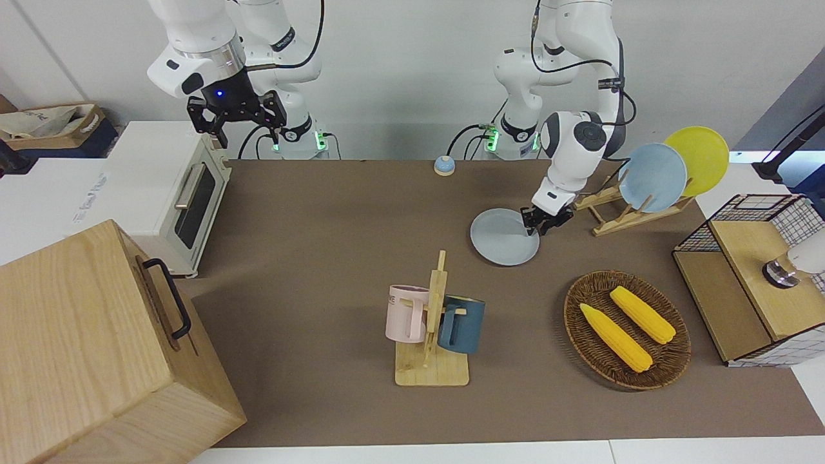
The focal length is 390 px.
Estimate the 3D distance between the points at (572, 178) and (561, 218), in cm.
19.9
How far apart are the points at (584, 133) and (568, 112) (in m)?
0.108
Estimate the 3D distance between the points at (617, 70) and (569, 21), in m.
0.151
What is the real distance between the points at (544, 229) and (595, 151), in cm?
31.9
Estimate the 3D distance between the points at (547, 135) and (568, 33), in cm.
20.9
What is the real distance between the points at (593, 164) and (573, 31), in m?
0.280
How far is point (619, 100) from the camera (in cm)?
86.9
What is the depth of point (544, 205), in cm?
88.9
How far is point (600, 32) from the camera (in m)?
0.814
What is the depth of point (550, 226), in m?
1.052
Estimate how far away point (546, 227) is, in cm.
106.2
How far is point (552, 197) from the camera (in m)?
0.890
